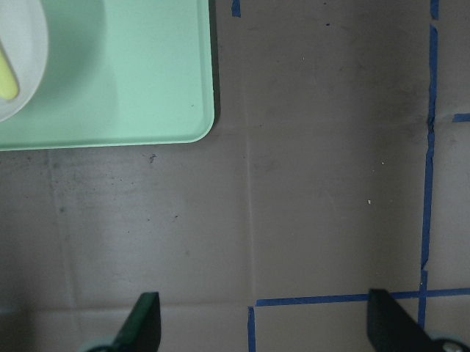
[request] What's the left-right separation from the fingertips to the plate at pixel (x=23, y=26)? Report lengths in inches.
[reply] 10.4 in to the left
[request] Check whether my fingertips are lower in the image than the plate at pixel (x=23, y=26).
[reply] yes
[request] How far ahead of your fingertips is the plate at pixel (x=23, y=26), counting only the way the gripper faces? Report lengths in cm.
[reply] 25.9 cm
